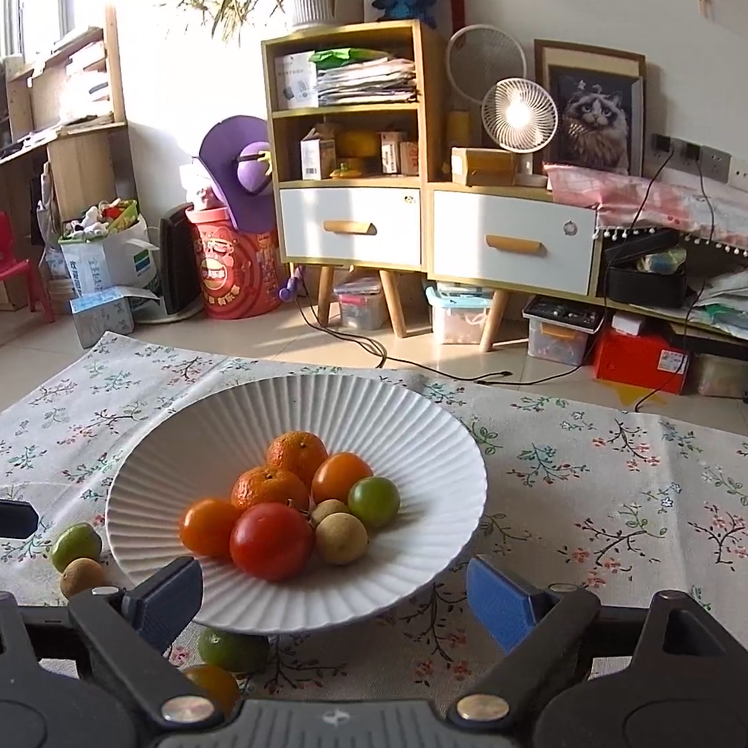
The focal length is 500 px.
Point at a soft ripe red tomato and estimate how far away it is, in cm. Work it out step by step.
Location: (272, 540)
Edges: (233, 528), (309, 554)
Size in the image = √((309 − 233)² + (554 − 528)²) = 80 px
Physical size ≈ 3.8 cm
Distance = focal length × physical size / size in the image = 500 × 3.8 / 80 = 23.8 cm
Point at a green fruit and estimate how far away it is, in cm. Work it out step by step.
Location: (373, 501)
Edges: (355, 484), (394, 517)
Size in the image = √((394 − 355)² + (517 − 484)²) = 51 px
Physical size ≈ 2.7 cm
Distance = focal length × physical size / size in the image = 500 × 2.7 / 51 = 26.5 cm
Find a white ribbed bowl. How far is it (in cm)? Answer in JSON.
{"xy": [197, 452], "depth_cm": 31.1}
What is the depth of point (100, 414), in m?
0.408
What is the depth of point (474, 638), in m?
0.219
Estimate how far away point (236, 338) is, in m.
1.314
